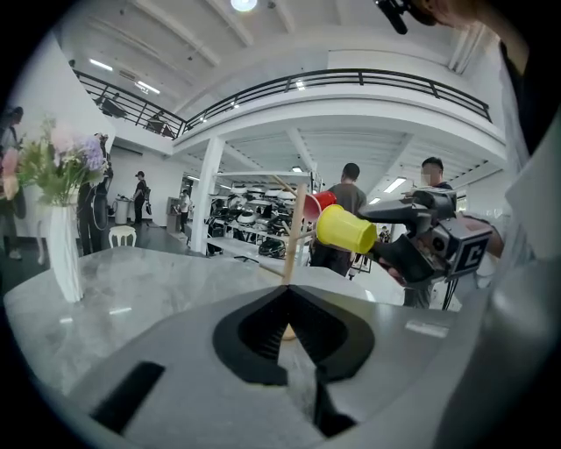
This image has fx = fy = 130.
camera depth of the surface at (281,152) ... 3.198 metres.
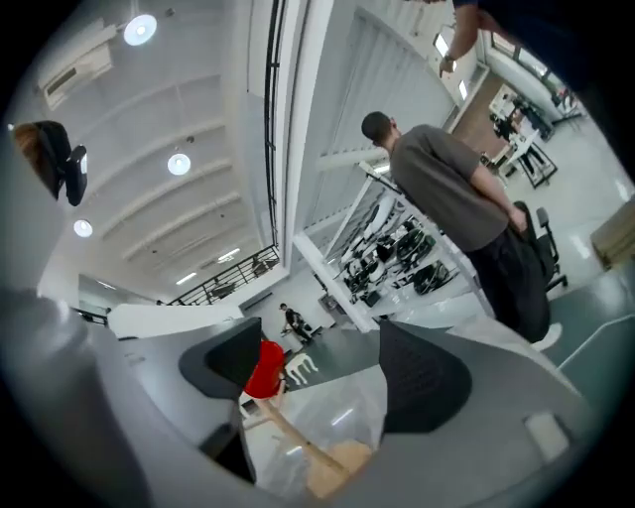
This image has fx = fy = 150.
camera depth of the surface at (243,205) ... 5.923 metres.
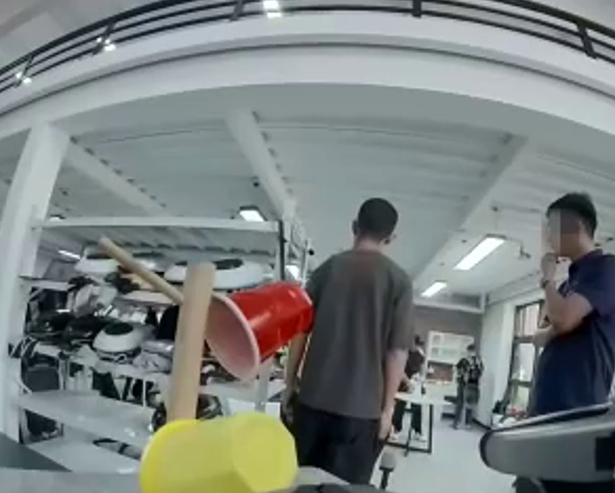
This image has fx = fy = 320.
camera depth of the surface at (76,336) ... 1.705 metres.
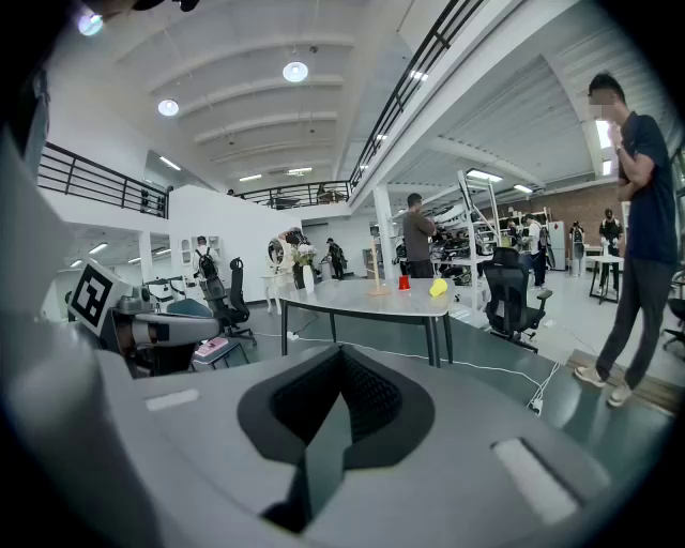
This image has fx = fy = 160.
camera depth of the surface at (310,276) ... 1.228 metres.
